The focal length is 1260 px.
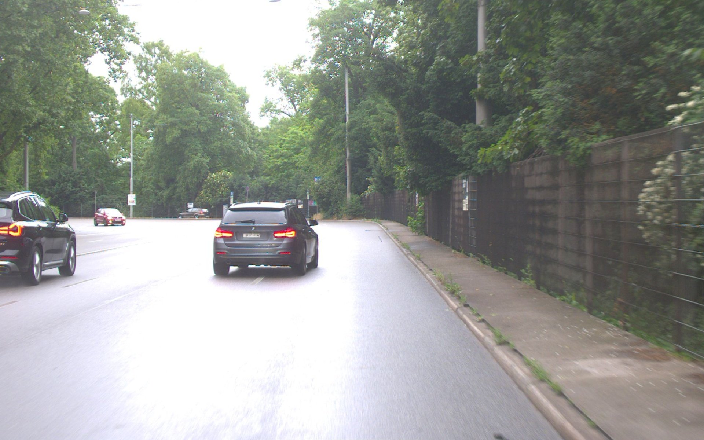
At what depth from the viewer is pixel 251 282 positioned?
22.2 meters

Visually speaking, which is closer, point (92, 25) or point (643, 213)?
point (643, 213)

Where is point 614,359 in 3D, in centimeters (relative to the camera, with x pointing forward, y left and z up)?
(1058, -223, -121)

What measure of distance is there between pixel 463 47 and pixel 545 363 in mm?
23474

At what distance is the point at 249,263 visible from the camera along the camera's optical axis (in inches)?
944

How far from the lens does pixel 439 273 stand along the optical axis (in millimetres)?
23632

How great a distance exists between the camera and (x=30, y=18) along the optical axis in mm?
64316

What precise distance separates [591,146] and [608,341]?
308cm

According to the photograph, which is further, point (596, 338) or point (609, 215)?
point (609, 215)

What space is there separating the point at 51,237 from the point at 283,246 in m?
4.56

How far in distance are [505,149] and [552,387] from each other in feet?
44.1

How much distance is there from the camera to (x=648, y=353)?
424 inches

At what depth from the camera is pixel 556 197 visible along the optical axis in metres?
17.7

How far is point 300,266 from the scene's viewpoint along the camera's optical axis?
23860 millimetres

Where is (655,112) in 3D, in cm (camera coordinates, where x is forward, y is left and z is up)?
(1491, -363, 122)

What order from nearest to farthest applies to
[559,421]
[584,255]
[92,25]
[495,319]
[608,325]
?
[559,421] < [608,325] < [495,319] < [584,255] < [92,25]

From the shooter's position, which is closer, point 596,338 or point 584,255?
point 596,338

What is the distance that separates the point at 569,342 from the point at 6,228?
11681 mm

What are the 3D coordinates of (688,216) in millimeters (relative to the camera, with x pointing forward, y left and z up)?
(10489, -2829, -8)

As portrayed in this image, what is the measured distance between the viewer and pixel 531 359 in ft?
36.0

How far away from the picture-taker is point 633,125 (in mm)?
14758

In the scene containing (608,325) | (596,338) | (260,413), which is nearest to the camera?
(260,413)

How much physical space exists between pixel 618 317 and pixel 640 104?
2618mm
